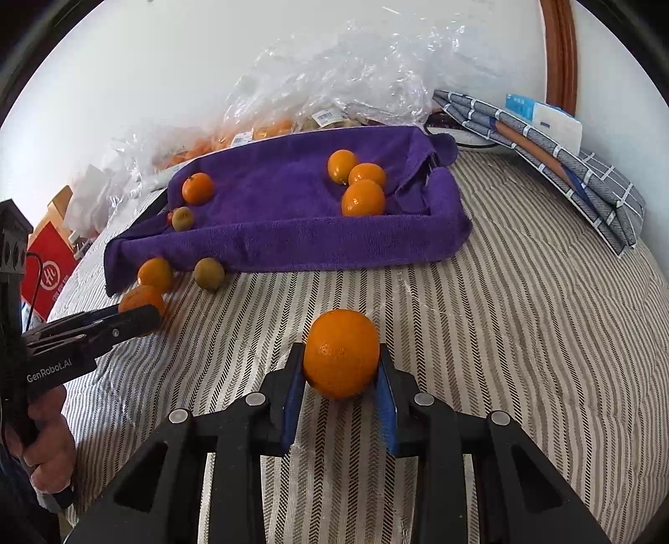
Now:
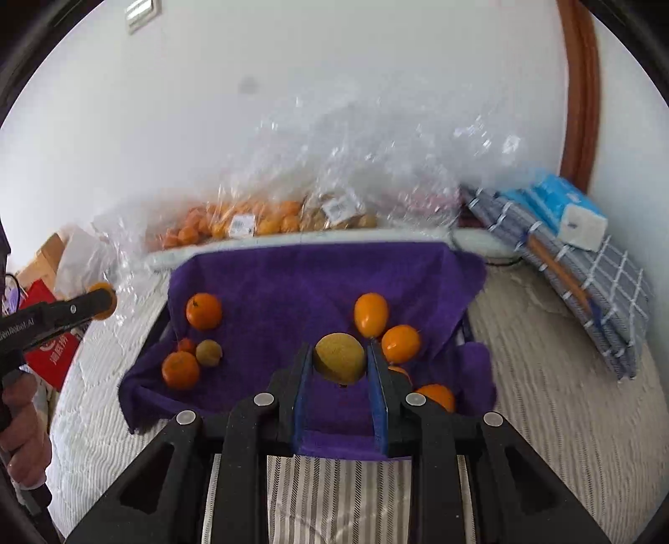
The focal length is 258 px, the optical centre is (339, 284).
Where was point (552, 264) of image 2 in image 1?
[521, 140]
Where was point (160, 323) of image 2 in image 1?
[157, 205]
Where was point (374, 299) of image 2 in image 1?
[344, 154]
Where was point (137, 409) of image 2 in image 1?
[120, 265]
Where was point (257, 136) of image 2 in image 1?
[259, 71]
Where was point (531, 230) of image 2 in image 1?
[497, 115]
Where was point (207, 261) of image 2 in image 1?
[206, 160]
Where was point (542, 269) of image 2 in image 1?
[512, 147]
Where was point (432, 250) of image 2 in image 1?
[405, 131]
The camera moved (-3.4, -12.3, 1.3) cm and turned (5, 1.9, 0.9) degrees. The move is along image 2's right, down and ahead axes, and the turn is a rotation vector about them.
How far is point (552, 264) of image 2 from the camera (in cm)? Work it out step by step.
Same point in image 1: (521, 140)
Lens distortion: too large to triangulate
Depth by eye ~ 20.5 cm
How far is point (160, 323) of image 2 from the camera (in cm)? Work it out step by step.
Same point in image 1: (157, 205)
Lens distortion: too large to triangulate
Depth by eye ~ 25.0 cm
